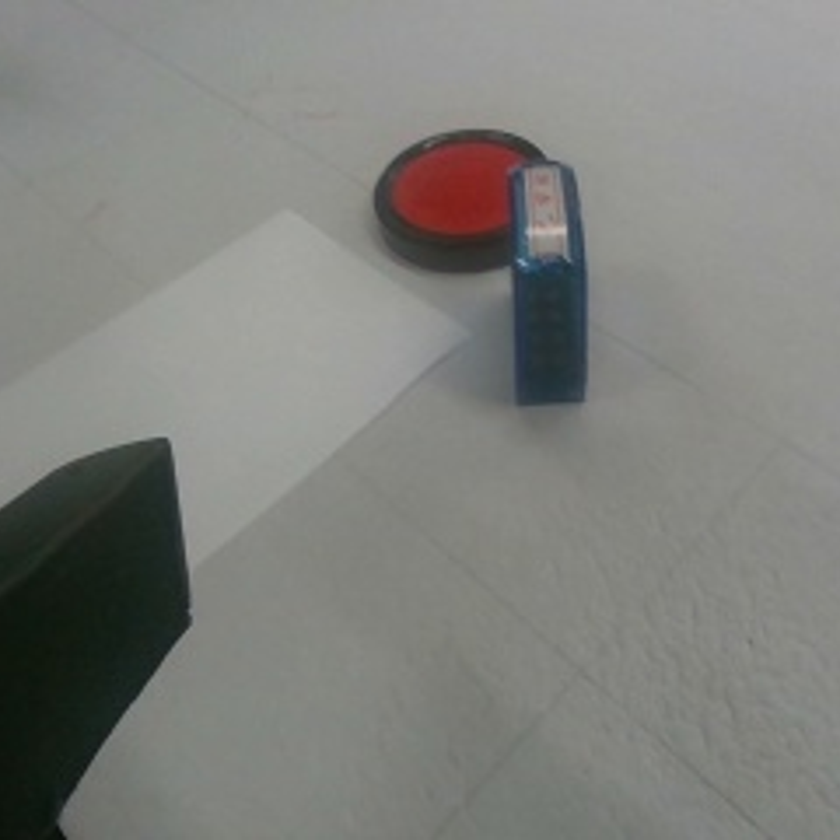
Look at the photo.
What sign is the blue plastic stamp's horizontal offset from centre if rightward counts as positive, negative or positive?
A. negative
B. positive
B
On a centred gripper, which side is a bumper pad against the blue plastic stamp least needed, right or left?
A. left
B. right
A
